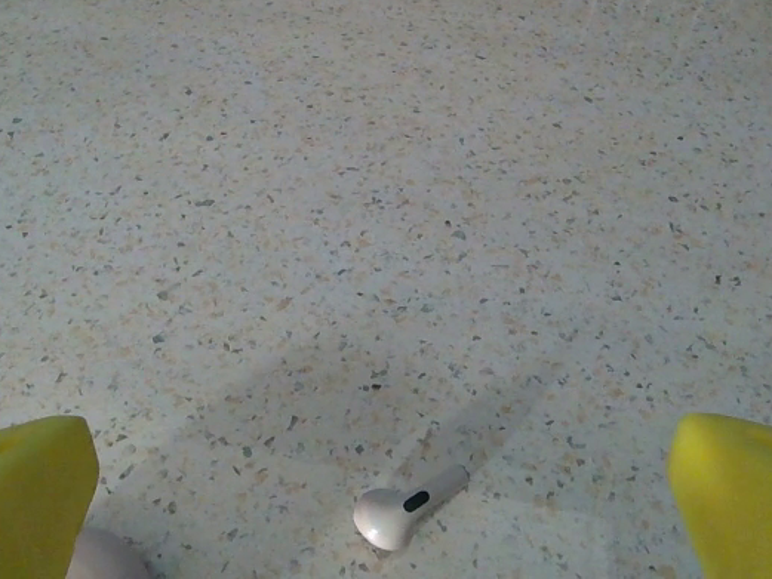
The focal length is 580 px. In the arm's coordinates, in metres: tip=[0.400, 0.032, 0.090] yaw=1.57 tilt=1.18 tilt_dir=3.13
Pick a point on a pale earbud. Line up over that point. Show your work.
Pale earbud: pixel (406, 507)
Going straight down, the gripper lands at: (373, 548)
Gap right in the picture ≈ 0.008 m
Gap up in the picture ≈ 0.008 m
Picture right, in the arm's axes = (cos(yaw), sin(yaw)) = (cos(1.57), sin(1.57)) = (0.001, 1.000)
Picture up, in the arm's axes = (-sin(yaw), cos(yaw)) = (-1.000, 0.001)
Move = gap right * picture right + gap up * picture up = 0.008 * (0.001, 1.000) + 0.008 * (-1.000, 0.001) = (-0.008, 0.008) m
Goal = tip + move = (0.400, 0.032) + (-0.008, 0.008) = (0.392, 0.040) m
Length of the move = sqrt((-0.008)^2 + 0.008^2) = 0.011 m
Already lined up (within 0.02 m)? 0.011 < 0.02, so yes
